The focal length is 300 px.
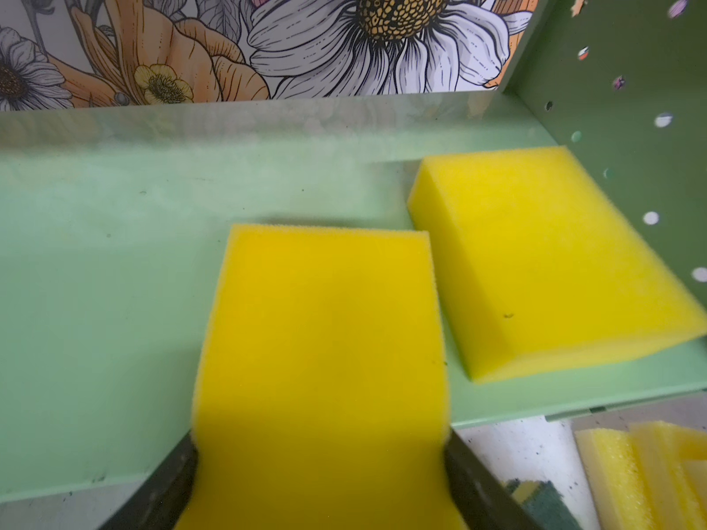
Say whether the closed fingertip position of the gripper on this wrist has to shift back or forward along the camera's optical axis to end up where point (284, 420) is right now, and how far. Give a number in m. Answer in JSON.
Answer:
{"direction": "back", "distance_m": 0.020}

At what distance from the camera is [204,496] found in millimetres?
68

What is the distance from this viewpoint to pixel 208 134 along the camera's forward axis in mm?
170

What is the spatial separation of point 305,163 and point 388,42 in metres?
0.268

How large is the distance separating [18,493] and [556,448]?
0.967 feet

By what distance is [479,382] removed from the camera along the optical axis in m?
0.119

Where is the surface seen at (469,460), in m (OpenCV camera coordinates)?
(0.027, 0.043, 0.074)

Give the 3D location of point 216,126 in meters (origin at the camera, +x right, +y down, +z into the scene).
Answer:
(-0.086, -0.081, 0.175)

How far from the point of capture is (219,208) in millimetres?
145

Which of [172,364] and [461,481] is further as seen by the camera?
[172,364]

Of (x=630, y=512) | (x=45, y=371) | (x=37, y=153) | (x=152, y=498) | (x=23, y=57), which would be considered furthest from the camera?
(x=23, y=57)

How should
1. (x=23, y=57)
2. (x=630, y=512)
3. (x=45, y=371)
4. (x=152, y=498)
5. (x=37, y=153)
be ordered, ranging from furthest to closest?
(x=23, y=57), (x=630, y=512), (x=37, y=153), (x=45, y=371), (x=152, y=498)

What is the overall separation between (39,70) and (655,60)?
1.690ft

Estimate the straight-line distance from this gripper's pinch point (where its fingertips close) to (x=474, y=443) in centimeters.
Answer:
17.8

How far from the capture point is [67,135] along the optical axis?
0.157m

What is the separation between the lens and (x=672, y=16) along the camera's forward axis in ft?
0.473

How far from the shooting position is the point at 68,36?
26.8cm

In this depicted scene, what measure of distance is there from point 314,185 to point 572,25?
0.177m

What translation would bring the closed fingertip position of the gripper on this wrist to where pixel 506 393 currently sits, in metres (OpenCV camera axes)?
(0.068, -0.003, 0.025)

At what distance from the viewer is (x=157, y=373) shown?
104mm

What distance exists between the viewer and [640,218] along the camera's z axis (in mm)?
166

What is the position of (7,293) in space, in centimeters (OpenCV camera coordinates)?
(-14.5, 1.2, 11.0)

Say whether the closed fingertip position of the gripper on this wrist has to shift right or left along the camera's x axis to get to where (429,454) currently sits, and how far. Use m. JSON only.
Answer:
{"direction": "right", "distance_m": 0.030}

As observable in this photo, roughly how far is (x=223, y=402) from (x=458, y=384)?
0.086 meters

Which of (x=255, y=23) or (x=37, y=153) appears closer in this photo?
(x=37, y=153)

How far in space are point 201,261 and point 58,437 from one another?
0.073 metres

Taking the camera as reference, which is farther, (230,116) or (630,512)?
(630,512)
